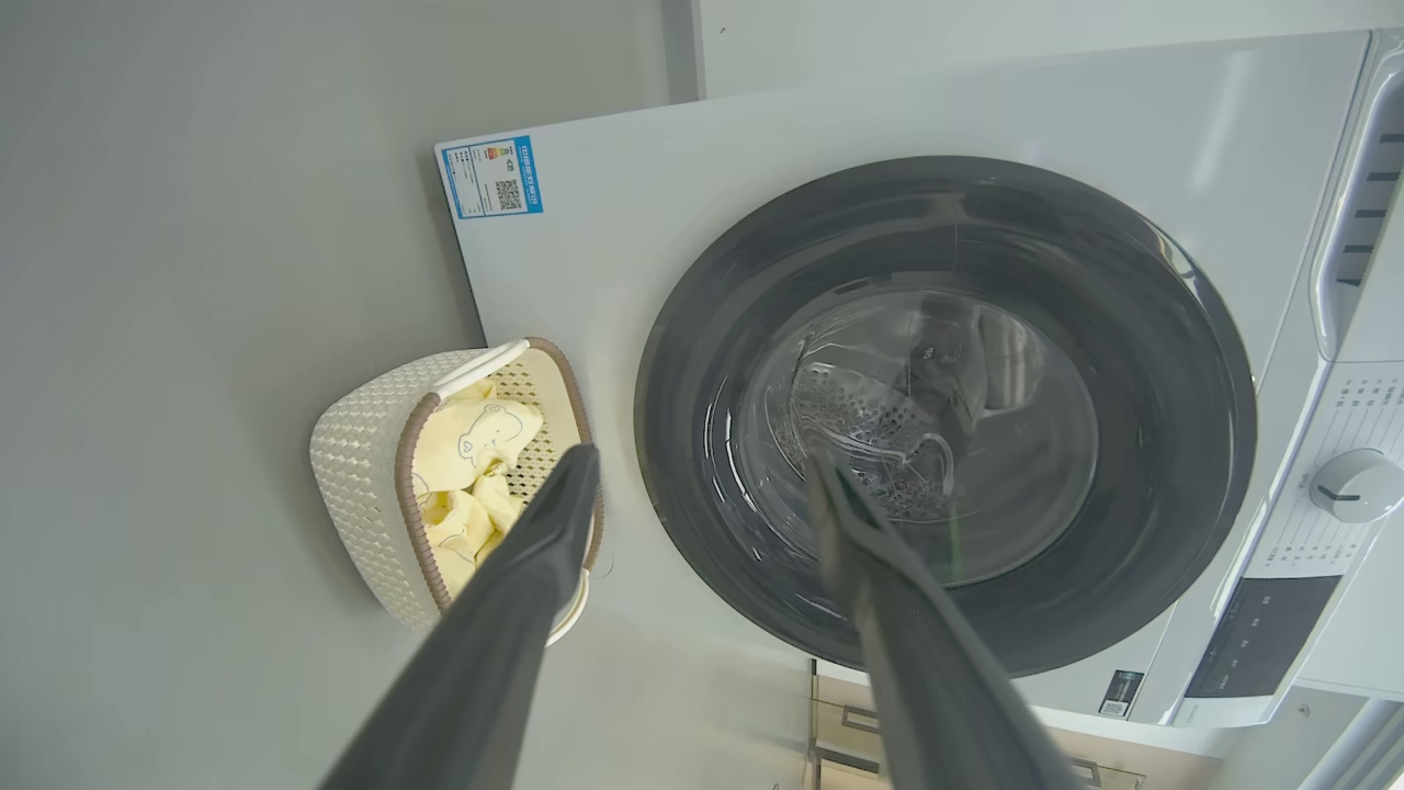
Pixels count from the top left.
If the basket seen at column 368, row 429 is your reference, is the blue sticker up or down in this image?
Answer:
Up
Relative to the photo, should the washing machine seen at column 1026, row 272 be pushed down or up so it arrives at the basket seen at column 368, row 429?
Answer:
Down
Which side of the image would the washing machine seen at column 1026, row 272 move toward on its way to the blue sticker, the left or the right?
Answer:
Left
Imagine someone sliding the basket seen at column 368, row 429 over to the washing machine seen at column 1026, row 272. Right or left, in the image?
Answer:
Right
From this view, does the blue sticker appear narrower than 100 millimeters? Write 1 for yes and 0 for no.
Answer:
1
